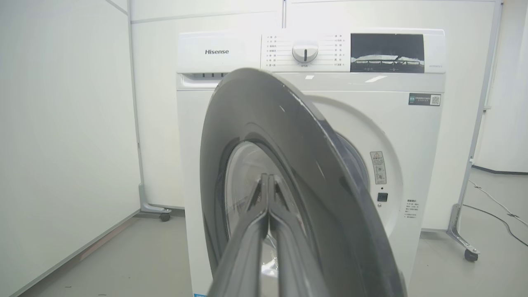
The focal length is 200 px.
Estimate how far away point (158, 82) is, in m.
1.054
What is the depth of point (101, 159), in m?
0.909
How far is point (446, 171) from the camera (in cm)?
95.3
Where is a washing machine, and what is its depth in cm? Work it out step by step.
Position in the image: (361, 76)
Edges: (181, 163), (434, 159)
Apparent span = √((434 − 181)² + (163 − 159)²) = 253 px
Actual span ≈ 57.8 cm
Depth = focal length × actual span ÷ apparent span = 200 × 57.8 ÷ 253 = 45.7 cm
